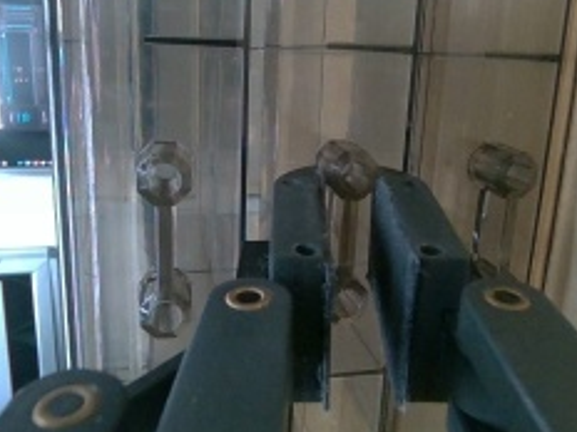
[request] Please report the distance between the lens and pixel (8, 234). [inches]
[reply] 54.3
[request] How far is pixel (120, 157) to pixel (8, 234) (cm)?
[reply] 145.2
